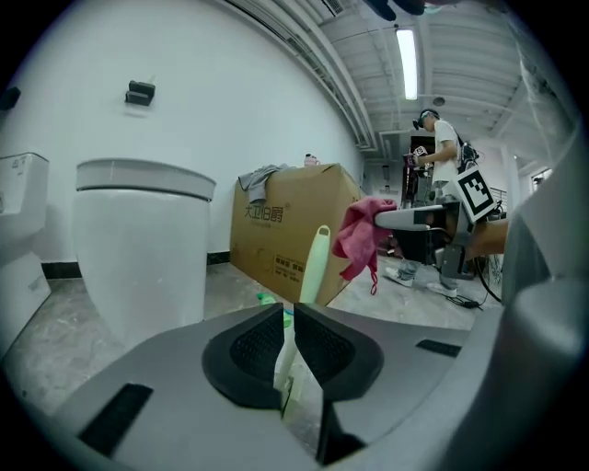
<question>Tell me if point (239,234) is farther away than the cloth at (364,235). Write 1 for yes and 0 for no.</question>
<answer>1</answer>
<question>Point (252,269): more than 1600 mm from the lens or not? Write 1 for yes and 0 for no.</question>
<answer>0</answer>
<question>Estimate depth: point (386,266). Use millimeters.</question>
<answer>1489 mm.</answer>
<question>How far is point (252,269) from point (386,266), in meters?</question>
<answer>1.567 m.</answer>
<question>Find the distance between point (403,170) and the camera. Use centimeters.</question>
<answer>340.6 cm.</answer>
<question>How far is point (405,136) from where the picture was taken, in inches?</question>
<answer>84.2 in.</answer>
